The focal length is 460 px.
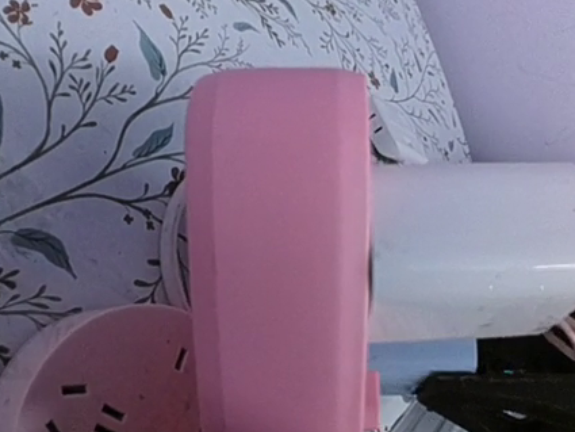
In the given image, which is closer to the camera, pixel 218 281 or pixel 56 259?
pixel 218 281

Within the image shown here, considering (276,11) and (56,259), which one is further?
(276,11)

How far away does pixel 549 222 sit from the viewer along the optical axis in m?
0.085

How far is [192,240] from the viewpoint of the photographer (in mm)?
71

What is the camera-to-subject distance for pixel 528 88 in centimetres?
59.2

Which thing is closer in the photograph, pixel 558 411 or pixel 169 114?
pixel 558 411

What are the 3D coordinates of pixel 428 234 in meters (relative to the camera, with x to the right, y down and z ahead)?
(0.027, 0.003, 0.084)

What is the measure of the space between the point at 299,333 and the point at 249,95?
3.7 centimetres

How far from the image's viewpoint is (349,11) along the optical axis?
1.314 feet

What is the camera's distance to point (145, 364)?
126 millimetres

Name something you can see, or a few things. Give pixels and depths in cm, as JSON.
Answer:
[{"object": "white plug", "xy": [486, 249], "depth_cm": 8.4}, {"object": "round pink socket", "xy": [87, 425], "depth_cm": 10.8}, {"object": "light blue plug", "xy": [424, 364], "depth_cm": 13.8}]

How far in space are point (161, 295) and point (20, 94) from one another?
9.6 cm

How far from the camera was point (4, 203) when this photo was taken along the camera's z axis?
0.136 m

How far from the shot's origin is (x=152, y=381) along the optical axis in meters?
0.127

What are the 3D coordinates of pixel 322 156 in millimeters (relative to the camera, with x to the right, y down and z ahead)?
(5, -9, 68)

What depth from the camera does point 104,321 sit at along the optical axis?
12.0cm

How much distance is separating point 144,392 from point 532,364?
153 mm
